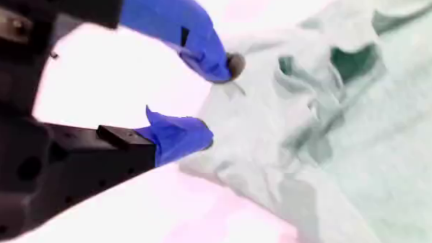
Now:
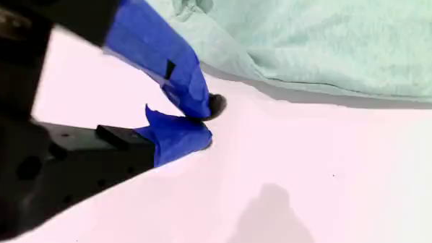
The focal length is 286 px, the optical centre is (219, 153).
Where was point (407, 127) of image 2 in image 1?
out of view
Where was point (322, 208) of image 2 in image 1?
out of view
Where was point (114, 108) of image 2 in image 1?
[181, 221]
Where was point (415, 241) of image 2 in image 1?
out of view
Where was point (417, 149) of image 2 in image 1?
out of view
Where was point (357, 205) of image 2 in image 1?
out of view
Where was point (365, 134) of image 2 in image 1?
out of view
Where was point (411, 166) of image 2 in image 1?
out of view
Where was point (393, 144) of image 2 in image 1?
out of view
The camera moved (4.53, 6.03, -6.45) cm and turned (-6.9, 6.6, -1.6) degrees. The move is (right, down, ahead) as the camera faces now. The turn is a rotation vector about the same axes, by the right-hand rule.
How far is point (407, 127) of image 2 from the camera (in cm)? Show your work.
Match in image 1: out of view, so can't triangulate
Depth by eye ≈ 12.1 cm
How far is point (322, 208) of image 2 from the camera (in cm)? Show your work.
Match in image 1: out of view, so can't triangulate
Depth by eye ≈ 13.2 cm
